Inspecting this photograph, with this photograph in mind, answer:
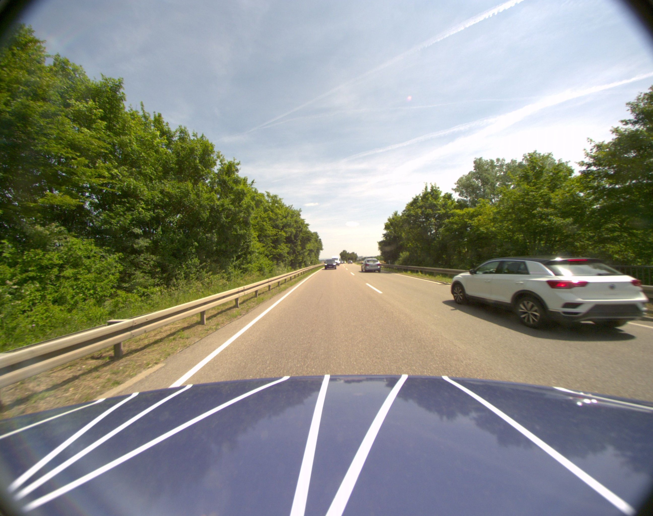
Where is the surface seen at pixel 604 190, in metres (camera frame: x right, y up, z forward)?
(11.75, 2.97, 9.74)

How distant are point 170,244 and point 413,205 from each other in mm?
24342

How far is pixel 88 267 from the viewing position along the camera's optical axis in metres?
6.31

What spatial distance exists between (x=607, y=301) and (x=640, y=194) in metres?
9.16

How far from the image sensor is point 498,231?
54.6ft

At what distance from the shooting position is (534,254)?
41.7ft

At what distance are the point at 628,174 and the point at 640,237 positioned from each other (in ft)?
10.2

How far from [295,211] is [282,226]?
11.4 ft

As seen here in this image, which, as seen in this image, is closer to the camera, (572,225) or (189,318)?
(189,318)

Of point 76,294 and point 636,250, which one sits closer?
point 76,294

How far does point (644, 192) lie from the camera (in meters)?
8.05

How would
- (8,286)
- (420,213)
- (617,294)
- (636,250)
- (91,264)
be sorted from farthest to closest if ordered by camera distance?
(420,213) > (636,250) > (91,264) > (8,286) > (617,294)

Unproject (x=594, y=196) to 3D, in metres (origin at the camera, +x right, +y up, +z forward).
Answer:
(10.62, 2.55, 9.14)

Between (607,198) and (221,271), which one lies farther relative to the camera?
(221,271)

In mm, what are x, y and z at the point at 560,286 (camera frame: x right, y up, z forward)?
(4460, -490, 4393)

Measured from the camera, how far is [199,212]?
363 inches

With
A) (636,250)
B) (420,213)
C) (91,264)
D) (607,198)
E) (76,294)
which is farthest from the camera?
(420,213)

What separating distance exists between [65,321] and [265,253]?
1557cm

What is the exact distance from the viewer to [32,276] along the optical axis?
519 centimetres

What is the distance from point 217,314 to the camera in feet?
24.1

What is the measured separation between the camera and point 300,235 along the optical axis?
96.6 feet

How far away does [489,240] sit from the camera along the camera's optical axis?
18.9 metres

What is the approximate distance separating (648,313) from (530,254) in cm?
1384
